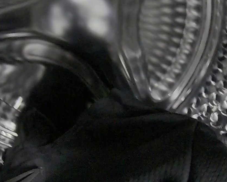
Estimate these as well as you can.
The camera is separated from the point at column 66, row 10 by 147 millimetres.
Relative to the camera, the point at column 207, row 71 is deeper than the point at column 86, row 87 by 61 millimetres.
Of the point at column 34, row 5 and the point at column 199, row 63, nearest the camera position is the point at column 34, row 5.
Between the point at column 136, row 25 and the point at column 138, row 74, the lens is nearest to the point at column 136, row 25.
